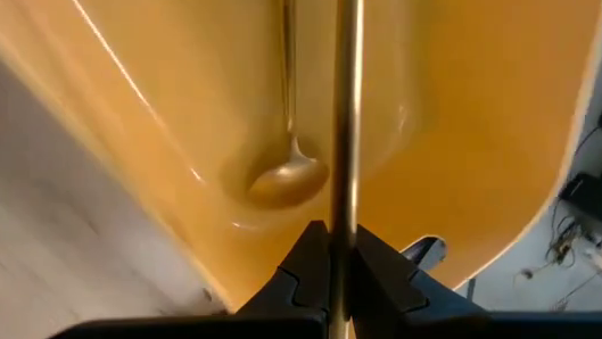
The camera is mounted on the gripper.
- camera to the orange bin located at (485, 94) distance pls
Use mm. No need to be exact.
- 151 millimeters
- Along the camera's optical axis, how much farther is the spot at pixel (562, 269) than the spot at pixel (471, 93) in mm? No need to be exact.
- 3202 millimeters
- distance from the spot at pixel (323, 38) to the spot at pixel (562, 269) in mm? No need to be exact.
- 4157 millimeters
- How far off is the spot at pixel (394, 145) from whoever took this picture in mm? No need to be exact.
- 191 millimeters
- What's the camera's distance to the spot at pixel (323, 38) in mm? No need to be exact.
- 148 millimeters
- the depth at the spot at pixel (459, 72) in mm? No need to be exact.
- 156 millimeters
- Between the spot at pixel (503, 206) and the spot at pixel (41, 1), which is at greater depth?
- the spot at pixel (503, 206)
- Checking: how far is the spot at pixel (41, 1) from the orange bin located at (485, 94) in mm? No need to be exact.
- 158 millimeters
